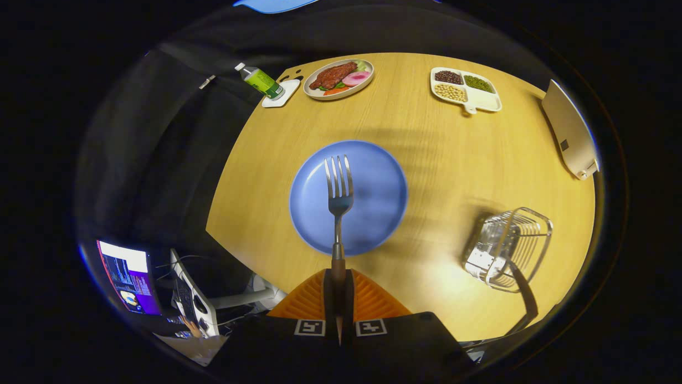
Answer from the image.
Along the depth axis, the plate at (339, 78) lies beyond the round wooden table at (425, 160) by 11.5 centimeters.
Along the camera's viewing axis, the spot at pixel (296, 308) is 7.9 centimeters out.
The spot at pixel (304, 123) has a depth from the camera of 41.3 centimeters.
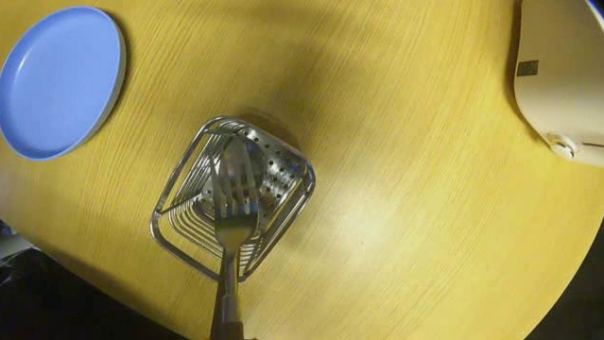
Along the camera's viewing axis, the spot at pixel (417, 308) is 27.4 centimeters out.
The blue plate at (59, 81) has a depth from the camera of 26.4 centimeters.
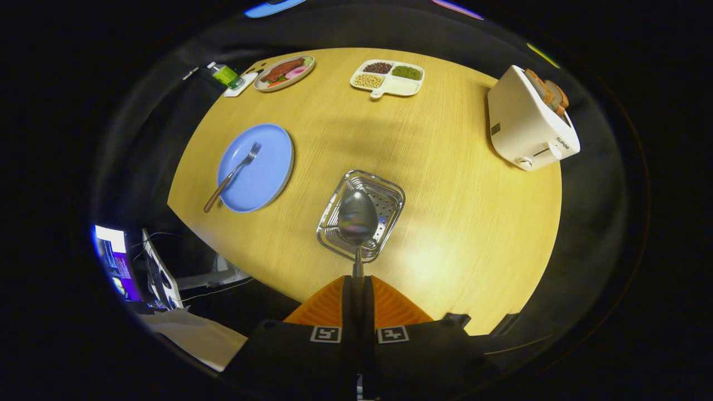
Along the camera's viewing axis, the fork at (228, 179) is 30.2 centimeters out.
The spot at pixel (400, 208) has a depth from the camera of 27.0 centimeters.
